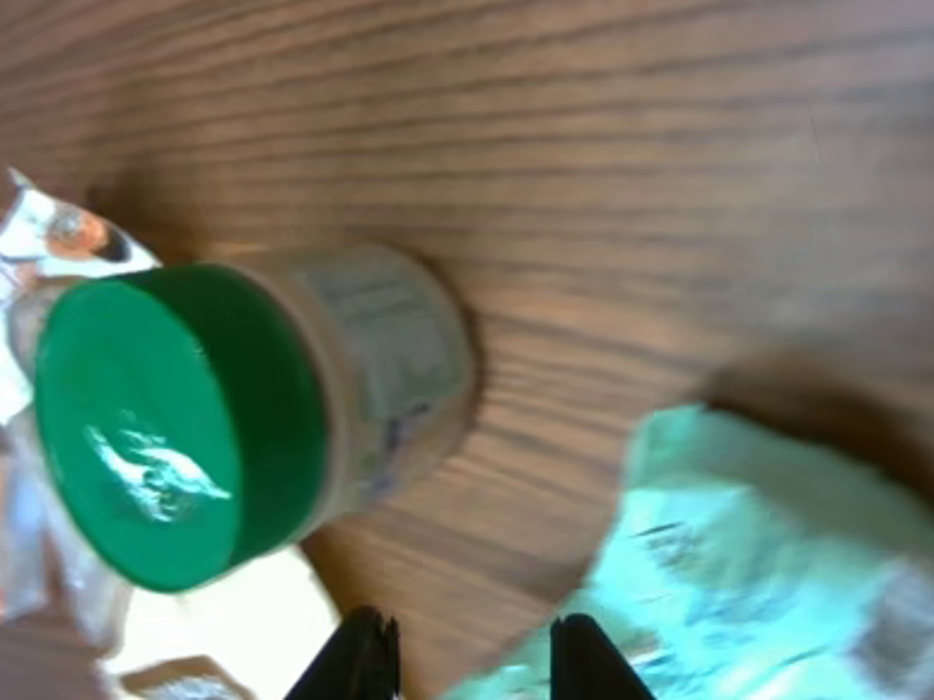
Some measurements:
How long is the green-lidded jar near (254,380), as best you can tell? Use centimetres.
10.0 centimetres.

